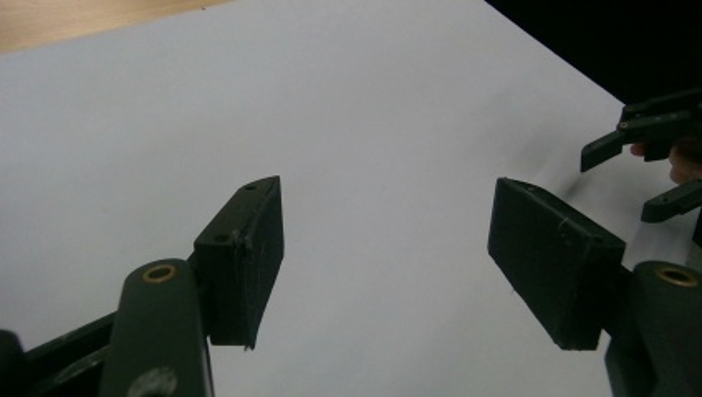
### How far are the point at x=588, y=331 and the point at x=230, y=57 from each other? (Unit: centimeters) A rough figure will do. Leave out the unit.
33

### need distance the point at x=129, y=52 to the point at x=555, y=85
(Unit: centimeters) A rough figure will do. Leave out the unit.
48

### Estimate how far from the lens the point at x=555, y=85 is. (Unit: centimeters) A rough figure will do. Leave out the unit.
46

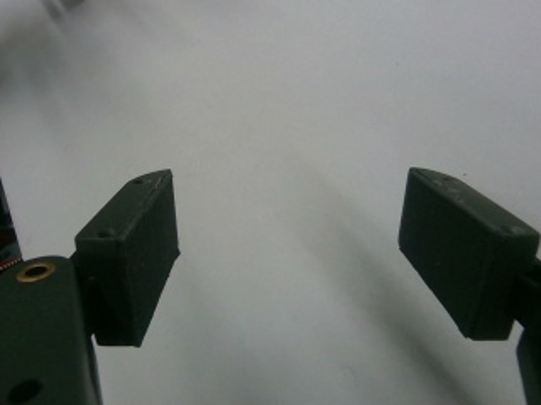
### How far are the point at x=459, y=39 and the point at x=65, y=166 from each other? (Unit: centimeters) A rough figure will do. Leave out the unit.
24

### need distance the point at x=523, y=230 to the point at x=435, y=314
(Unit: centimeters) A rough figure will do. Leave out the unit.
6

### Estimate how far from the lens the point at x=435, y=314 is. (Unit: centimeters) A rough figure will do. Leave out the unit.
12

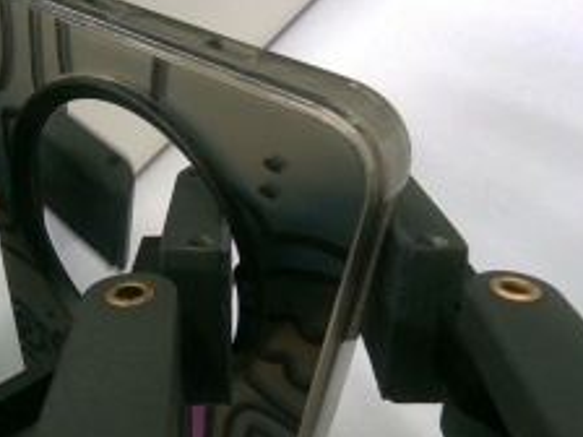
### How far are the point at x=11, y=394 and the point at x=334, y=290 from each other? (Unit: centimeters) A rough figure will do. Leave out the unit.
5

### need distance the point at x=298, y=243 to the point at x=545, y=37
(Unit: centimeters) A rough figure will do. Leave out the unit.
23

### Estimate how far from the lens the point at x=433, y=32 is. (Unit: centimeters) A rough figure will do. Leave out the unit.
31

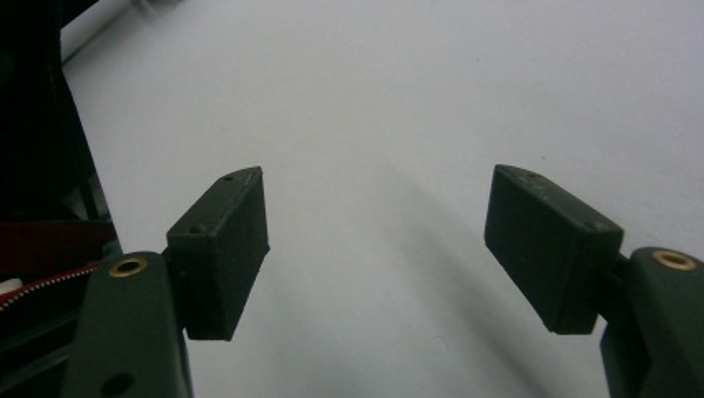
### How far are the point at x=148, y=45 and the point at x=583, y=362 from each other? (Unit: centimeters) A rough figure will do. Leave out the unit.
40

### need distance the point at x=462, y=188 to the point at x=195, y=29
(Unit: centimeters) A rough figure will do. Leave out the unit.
30

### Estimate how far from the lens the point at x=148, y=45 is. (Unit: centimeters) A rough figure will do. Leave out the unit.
34

